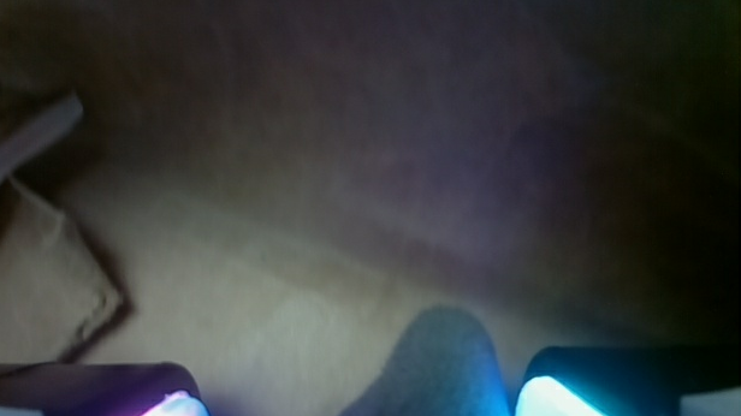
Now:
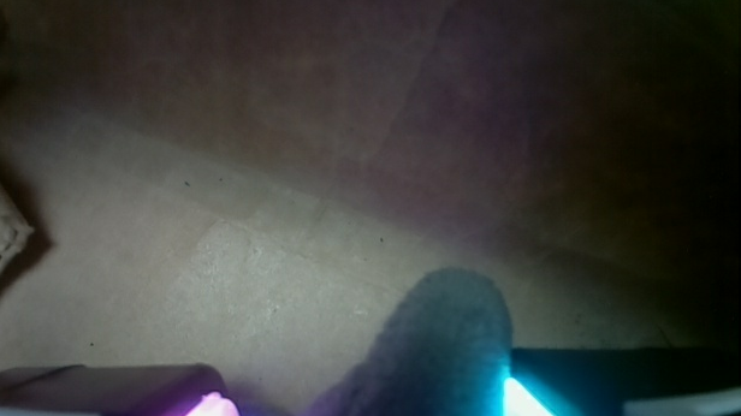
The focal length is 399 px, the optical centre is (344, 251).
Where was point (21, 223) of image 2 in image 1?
[111, 290]
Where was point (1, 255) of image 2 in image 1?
[89, 321]
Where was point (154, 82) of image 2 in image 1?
[238, 164]
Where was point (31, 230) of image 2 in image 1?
[120, 298]
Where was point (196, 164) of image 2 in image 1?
[274, 240]
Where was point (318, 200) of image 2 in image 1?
[387, 277]
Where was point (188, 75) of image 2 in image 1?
[271, 160]
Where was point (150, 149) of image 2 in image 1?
[231, 225]
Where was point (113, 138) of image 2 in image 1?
[196, 213]
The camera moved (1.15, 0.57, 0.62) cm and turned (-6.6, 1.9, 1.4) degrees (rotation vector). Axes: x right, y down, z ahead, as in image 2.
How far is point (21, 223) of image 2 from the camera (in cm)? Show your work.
Match in image 1: (111, 290)
Lens distortion: too large to triangulate
Estimated depth: about 7.5 cm
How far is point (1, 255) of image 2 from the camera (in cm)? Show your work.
Match in image 1: (89, 321)
Lens distortion: too large to triangulate
Estimated depth: about 7.4 cm
